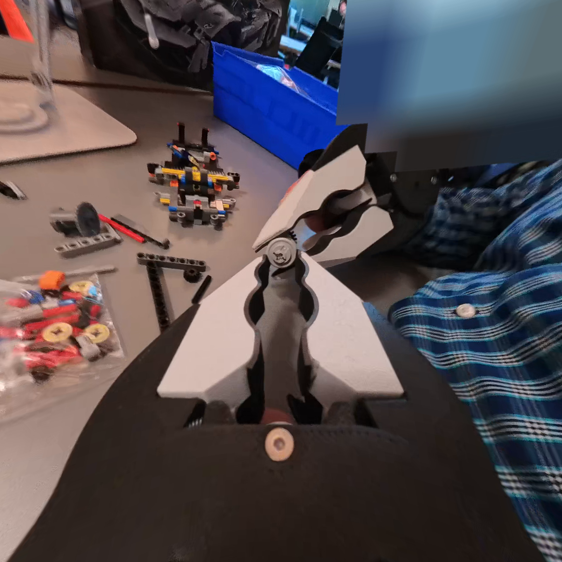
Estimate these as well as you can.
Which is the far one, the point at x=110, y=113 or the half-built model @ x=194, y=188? the point at x=110, y=113
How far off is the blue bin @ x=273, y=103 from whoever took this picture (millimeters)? roughly 380mm
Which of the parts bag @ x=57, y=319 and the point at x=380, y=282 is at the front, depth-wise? the parts bag @ x=57, y=319
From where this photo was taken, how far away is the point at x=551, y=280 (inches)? roughly 5.6in
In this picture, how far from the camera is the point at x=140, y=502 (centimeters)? roughly 4.2cm
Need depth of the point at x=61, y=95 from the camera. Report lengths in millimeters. roughly 321mm
